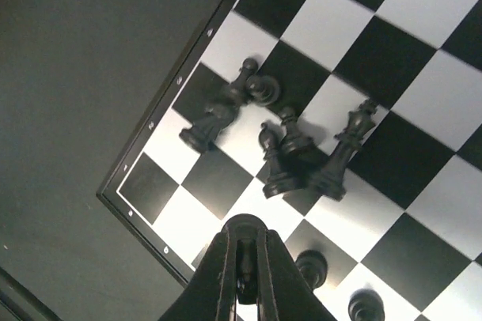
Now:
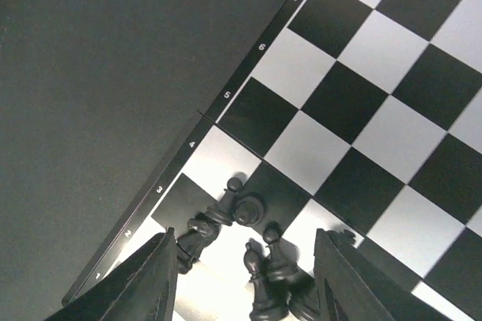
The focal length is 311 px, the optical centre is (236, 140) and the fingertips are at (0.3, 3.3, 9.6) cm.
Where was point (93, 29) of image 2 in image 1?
out of view
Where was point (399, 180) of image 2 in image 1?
[430, 46]
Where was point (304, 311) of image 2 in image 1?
[320, 183]
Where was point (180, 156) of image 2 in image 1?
[199, 46]
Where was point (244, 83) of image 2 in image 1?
out of view
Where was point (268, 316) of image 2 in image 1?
[279, 186]
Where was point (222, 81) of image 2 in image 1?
out of view
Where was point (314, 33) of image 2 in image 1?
out of view
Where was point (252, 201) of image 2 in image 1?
[268, 80]
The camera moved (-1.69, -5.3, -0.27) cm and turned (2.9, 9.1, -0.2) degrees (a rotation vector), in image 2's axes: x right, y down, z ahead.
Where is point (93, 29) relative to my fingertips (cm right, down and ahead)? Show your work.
In image 1: out of view, so can't triangulate
Depth by eye ~ 20.5 cm
Right of the camera = (x - centre x) * depth / focal length = (93 - 236) * 20.5 / 311 = -9.4 cm
Down from the camera = (y - centre y) * depth / focal length = (29 - 140) * 20.5 / 311 = -7.3 cm
Offset = (right, down, depth) - fingertips = (-9.4, -7.3, 20.5) - (0.3, 3.3, 9.6) = (-9.7, -10.6, 10.9) cm
Is that point where the fingertips would close? no
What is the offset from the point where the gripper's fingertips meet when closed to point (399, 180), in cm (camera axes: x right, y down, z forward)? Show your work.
In image 1: (430, 46)
Lens distortion: small
Corrected for the turn = (430, 46) rotated by (-2.9, -9.1, 0.2) degrees = (365, 70)
Disparity in y = 70 - 180 = -110 px
Pixels from centre = 70 - 140 = -70 px
Depth = (focal length * move down - pixels from centre * move ahead) / disparity = (311 * (-5.3) - (-70) * (-0.27)) / (-110) = (-1648.3 - 18.9) / (-110) = -1667.2 / (-110) = 15.2 cm
Right of the camera = (x - centre x) * depth / focal length = (399 - 236) * 15.2 / 311 = 8.0 cm
Down from the camera = (y - centre y) * depth / focal length = (180 - 140) * 15.2 / 311 = 2.0 cm
Offset = (right, down, depth) - fingertips = (8.0, 2.0, 15.2) - (0.3, 3.3, 9.6) = (7.7, -1.3, 5.6) cm
Is that point where the fingertips would close? no
